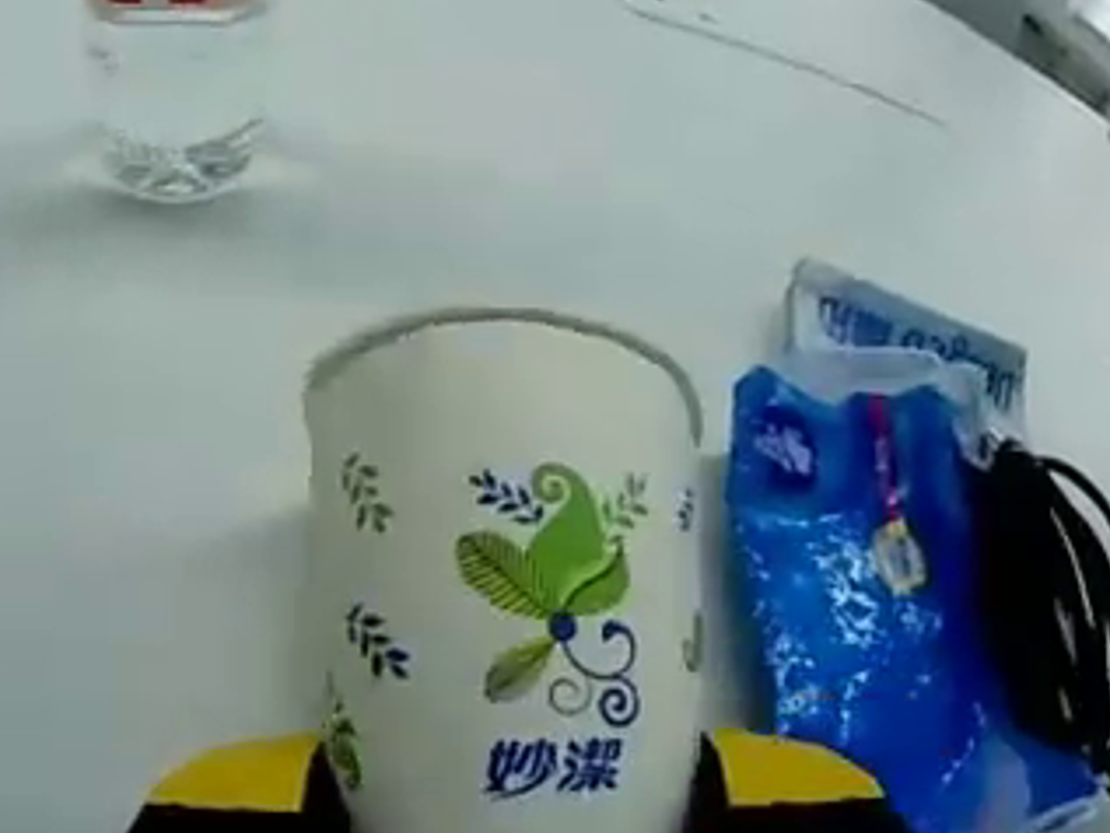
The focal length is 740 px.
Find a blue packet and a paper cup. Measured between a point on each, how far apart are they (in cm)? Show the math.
Blue packet: pixel (852, 488), depth ≈ 17.4 cm
Paper cup: pixel (502, 610), depth ≈ 8.9 cm
Offset across the image ≈ 8.7 cm
Depth offset = 17.4 − 8.9 = 8.5 cm
Distance = √(offset across the image² + depth offset²) = √(8.7² + 8.5²) = 12.2 cm
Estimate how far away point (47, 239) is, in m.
0.175
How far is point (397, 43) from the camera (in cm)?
28.8
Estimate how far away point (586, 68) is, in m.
0.322
